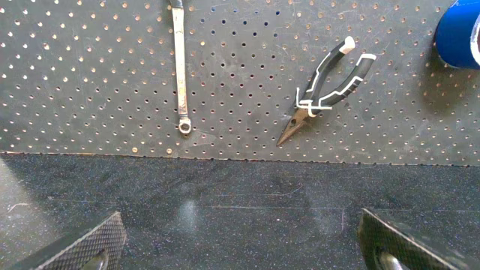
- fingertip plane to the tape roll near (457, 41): 24.5cm
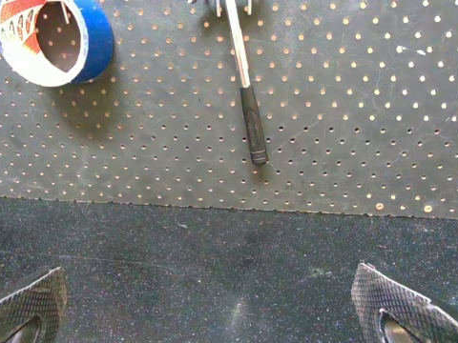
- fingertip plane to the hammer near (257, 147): 24.3cm
